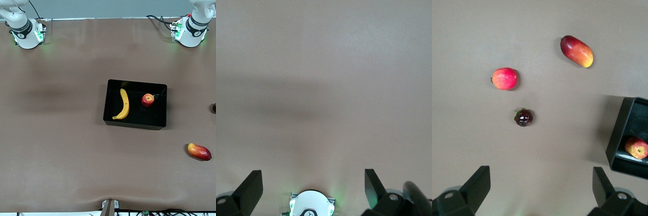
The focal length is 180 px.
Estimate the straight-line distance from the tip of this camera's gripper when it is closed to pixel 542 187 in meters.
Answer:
0.571

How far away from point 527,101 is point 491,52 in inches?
8.15

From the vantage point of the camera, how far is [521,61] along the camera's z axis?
604 millimetres

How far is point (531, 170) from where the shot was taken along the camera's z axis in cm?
67.2

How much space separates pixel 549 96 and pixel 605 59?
22.4 centimetres

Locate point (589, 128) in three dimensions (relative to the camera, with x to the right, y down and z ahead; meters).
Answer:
(0.179, 0.072, 0.616)

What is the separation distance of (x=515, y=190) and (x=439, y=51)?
0.588 meters

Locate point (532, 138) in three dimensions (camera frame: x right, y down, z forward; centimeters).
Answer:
(-2.7, 11.3, 64.9)

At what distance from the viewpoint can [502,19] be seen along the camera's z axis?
589 millimetres

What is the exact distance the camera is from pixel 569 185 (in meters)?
0.664

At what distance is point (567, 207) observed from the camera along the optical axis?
682 mm

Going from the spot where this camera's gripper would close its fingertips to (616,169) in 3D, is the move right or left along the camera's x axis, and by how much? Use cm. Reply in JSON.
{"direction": "right", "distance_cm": 24.0}

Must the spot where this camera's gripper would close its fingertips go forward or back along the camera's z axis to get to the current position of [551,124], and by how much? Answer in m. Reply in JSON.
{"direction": "forward", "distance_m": 0.466}

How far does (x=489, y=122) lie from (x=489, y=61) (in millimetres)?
218

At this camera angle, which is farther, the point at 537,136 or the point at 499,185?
the point at 499,185

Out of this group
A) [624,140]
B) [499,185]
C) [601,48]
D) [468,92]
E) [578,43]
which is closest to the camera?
[578,43]

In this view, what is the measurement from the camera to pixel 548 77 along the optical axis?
60.2 centimetres

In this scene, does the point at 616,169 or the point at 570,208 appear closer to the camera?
the point at 616,169

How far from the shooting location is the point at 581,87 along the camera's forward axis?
0.595 m

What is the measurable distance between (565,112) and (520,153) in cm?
23.2

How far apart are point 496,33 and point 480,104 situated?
25.3cm

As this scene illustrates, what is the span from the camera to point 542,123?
63.3 centimetres

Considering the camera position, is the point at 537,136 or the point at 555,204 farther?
the point at 555,204

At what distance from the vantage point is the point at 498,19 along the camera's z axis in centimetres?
59.0

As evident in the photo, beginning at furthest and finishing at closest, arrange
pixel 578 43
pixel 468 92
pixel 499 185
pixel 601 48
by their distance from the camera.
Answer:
pixel 499 185 > pixel 468 92 > pixel 601 48 > pixel 578 43

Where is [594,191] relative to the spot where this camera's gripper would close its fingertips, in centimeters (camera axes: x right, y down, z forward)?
(4.4, 0.6, -2.2)

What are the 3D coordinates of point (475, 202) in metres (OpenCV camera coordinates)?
(-0.046, 0.067, 0.126)
